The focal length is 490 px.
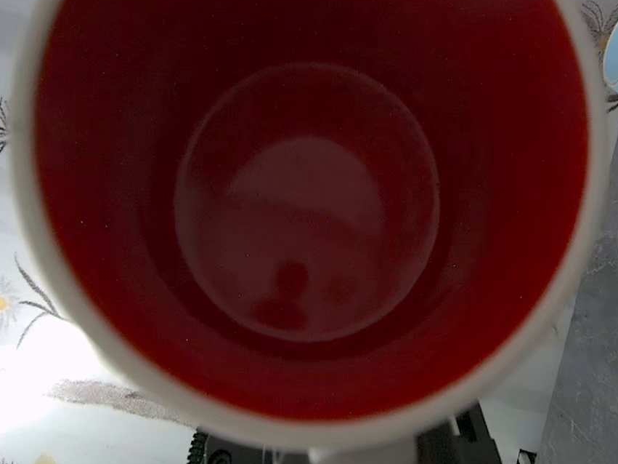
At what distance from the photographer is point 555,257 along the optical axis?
0.217 feet

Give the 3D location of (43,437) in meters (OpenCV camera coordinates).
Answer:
(-0.368, 0.261, 0.813)

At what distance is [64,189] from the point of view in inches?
2.88

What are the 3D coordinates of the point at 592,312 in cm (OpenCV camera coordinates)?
(32.6, 8.5, 55.0)

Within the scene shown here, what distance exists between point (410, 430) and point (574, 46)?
54 mm

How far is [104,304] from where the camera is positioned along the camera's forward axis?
6.8cm

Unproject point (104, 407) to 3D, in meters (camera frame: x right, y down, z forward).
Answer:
(-0.281, 0.222, 0.790)

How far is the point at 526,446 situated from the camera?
0.69m

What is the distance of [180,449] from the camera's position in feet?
2.58

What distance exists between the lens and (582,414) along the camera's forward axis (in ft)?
1.79

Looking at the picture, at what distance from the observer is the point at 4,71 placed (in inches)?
27.76

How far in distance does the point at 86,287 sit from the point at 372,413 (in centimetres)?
3.8

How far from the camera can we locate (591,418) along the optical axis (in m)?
0.52

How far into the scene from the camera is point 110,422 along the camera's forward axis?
79.3cm
